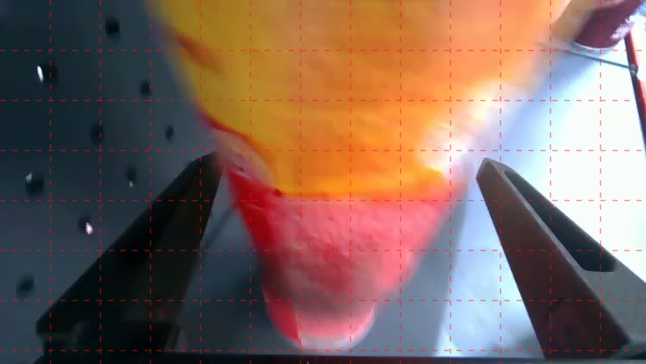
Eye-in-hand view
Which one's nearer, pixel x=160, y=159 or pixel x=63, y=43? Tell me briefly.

Pixel x=63, y=43.

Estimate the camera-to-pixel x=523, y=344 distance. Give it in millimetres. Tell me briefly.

I'd estimate 189 mm.

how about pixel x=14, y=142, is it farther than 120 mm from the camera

no

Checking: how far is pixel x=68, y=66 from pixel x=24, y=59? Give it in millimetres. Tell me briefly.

Approximately 11 mm.

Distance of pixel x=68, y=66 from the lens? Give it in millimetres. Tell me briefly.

92 mm.

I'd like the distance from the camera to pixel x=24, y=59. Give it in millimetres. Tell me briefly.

The depth is 82 mm.

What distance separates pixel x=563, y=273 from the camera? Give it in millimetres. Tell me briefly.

It's 81 mm away.

